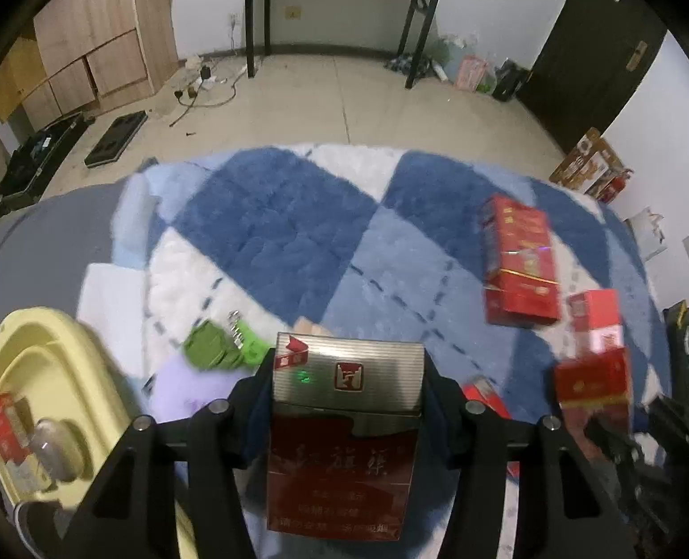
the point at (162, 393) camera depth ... 11.7 centimetres
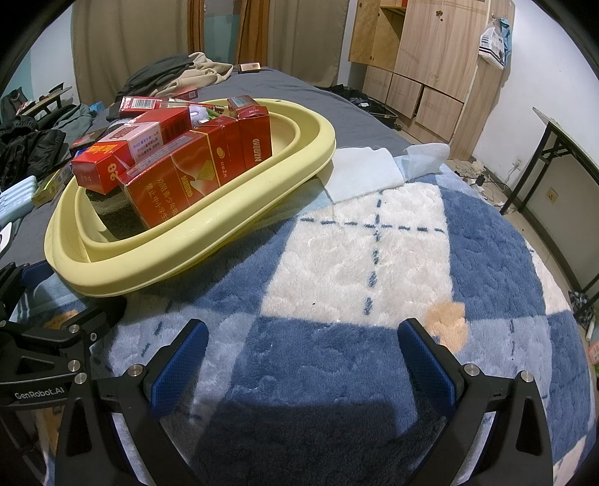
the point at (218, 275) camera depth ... 11.7 centimetres
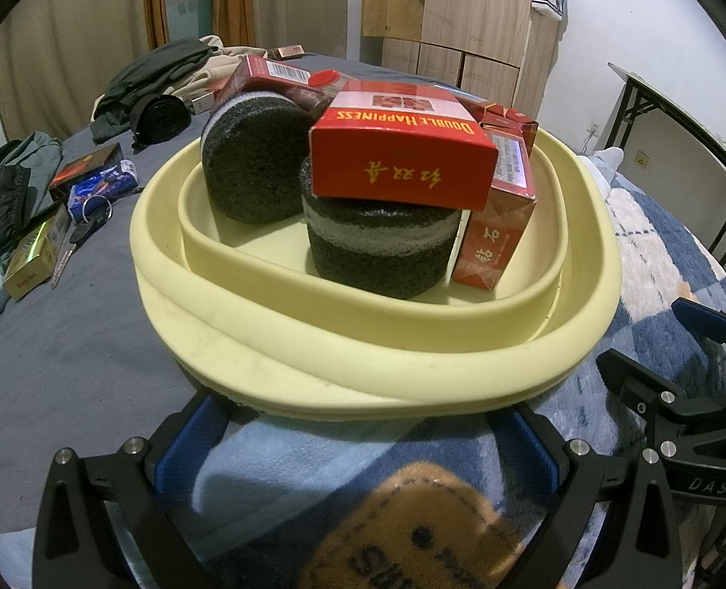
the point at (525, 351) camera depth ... 6.7 centimetres
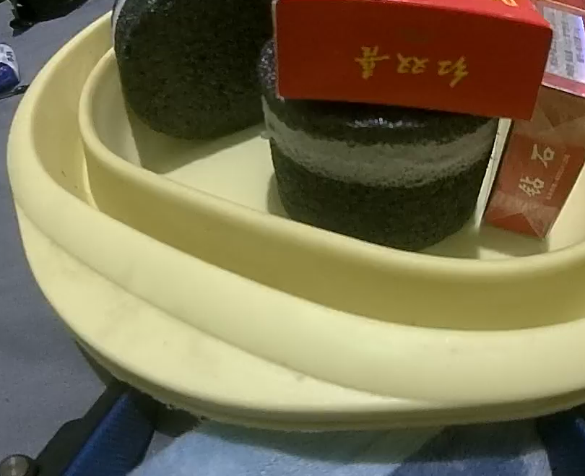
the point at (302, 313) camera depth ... 7.2 centimetres
